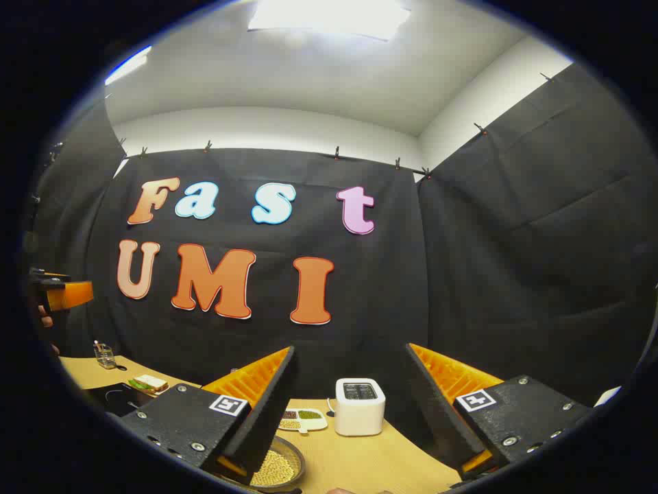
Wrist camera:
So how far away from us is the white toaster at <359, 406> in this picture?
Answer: Around 391 mm.
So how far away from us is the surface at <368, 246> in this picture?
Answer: Around 1095 mm.
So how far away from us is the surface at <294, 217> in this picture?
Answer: Around 1068 mm.
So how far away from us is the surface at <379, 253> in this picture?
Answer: Around 1095 mm.
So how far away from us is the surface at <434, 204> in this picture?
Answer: Around 1203 mm.
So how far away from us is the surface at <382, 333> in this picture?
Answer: Around 928 mm.
